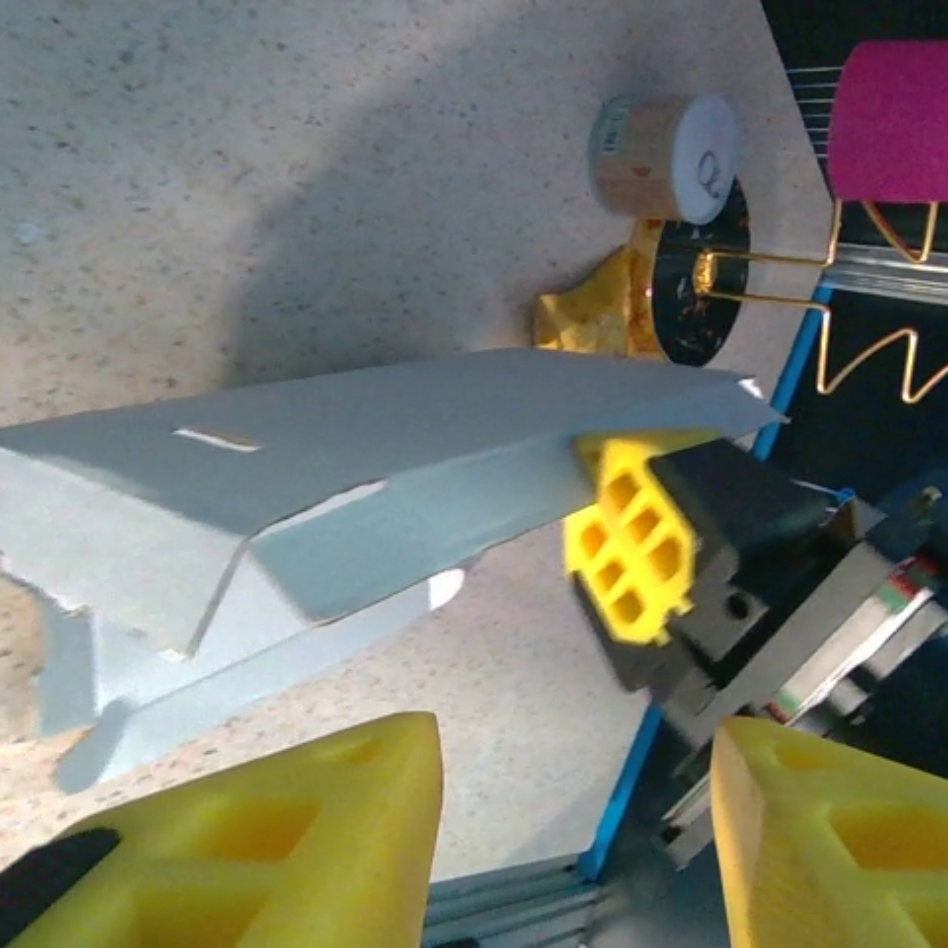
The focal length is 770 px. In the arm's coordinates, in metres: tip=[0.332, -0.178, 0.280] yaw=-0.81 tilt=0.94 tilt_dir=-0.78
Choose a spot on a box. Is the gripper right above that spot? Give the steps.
Box: pixel (328, 494)
Going straight down, the gripper lands at: (153, 515)
Error right in the image ≈ 0.028 m
Error up in the image ≈ -0.001 m
Image right, in the arm's axes = (cos(yaw), sin(yaw)) = (cos(-0.81), sin(-0.81)) = (0.689, -0.724)
Image up, in the arm's axes = (-sin(yaw), cos(yaw)) = (0.724, 0.689)
Move = error right · image right + error up · image up = 0.028 · (0.689, -0.724) + (-0.001) · (0.724, 0.689) = (0.019, -0.021) m
Goal = tip + move = (0.332, -0.178) + (0.019, -0.021) = (0.351, -0.199) m
Distance to move = √(0.019² + (-0.021)²) = 0.028 m
Lined up (within 0.02 m)? 0.028 ≥ 0.02, so no
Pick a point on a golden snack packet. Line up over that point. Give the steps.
Golden snack packet: pixel (585, 316)
Going straight down, the gripper lands at: (153, 515)
Error right in the image ≈ 0.319 m
Error up in the image ≈ -0.044 m, after correcting for the viewing angle (in raw pixels, the point is above the landing spot)
Image right, in the arm's axes = (cos(yaw), sin(yaw)) = (cos(-0.81), sin(-0.81)) = (0.689, -0.724)
Image up, in the arm's axes = (-sin(yaw), cos(yaw)) = (0.724, 0.689)
Move = error right · image right + error up · image up = 0.319 · (0.689, -0.724) + (-0.044) · (0.724, 0.689) = (0.188, -0.261) m
Goal = tip + move = (0.332, -0.178) + (0.188, -0.261) = (0.520, -0.439) m
Distance to move = √(0.188² + (-0.261)²) = 0.322 m
Already lined up (within 0.02 m)? 0.322 ≥ 0.02, so no
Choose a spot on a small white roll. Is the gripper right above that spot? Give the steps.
Small white roll: pixel (664, 158)
Going straight down, the gripper lands at: (153, 515)
Error right in the image ≈ 0.363 m
Error up in the image ≈ 0.044 m
Image right, in the arm's axes = (cos(yaw), sin(yaw)) = (cos(-0.81), sin(-0.81)) = (0.689, -0.724)
Image up, in the arm's axes = (-sin(yaw), cos(yaw)) = (0.724, 0.689)
Move = error right · image right + error up · image up = 0.363 · (0.689, -0.724) + 0.044 · (0.724, 0.689) = (0.282, -0.232) m
Goal = tip + move = (0.332, -0.178) + (0.282, -0.232) = (0.614, -0.410) m
Distance to move = √(0.282² + (-0.232)²) = 0.365 m
Lined up (within 0.02 m)? 0.365 ≥ 0.02, so no
